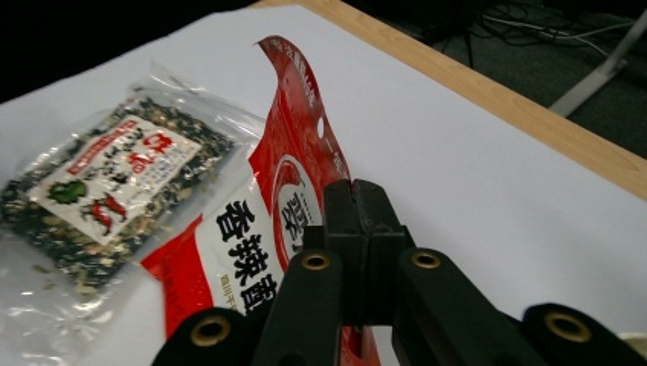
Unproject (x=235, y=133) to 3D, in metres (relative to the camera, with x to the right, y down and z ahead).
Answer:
(-0.087, -0.051, 0.333)

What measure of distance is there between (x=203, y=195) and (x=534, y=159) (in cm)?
31.1

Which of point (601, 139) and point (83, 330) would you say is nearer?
point (83, 330)

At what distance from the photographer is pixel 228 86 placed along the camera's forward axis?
0.39 metres

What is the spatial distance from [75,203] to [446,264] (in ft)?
1.06

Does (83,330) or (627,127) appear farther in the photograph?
(627,127)

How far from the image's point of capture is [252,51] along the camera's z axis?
1.397ft

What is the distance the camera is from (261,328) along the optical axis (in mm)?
61

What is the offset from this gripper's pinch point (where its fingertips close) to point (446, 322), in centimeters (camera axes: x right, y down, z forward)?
(1.2, 1.5, -5.7)

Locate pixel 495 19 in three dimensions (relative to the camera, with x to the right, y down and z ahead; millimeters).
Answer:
(869, -832, 1653)

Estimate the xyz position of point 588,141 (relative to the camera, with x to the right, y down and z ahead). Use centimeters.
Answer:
(28.3, -4.6, 35.0)

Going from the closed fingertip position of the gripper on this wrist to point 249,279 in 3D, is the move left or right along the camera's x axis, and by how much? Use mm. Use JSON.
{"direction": "left", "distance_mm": 65}

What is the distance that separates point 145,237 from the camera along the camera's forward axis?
10.65 inches

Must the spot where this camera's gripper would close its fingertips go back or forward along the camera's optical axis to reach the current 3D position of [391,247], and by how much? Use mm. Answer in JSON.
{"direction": "back", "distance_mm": 33}

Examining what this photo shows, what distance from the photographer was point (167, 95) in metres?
0.37

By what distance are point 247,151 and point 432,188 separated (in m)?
0.18

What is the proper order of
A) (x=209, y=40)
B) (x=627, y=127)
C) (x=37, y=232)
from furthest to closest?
1. (x=627, y=127)
2. (x=209, y=40)
3. (x=37, y=232)

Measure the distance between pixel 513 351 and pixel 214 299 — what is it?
235 millimetres

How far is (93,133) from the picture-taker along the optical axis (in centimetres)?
33.0

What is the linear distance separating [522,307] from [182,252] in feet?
0.86

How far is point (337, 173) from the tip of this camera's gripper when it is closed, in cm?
2.5

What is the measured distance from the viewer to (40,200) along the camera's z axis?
28.6cm

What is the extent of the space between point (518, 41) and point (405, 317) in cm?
186.0

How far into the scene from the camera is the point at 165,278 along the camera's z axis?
256 millimetres

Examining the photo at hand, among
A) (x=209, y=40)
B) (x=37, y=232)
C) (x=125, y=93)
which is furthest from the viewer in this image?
(x=209, y=40)

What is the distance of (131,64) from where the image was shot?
41.8cm

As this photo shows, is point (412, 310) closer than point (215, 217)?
Yes
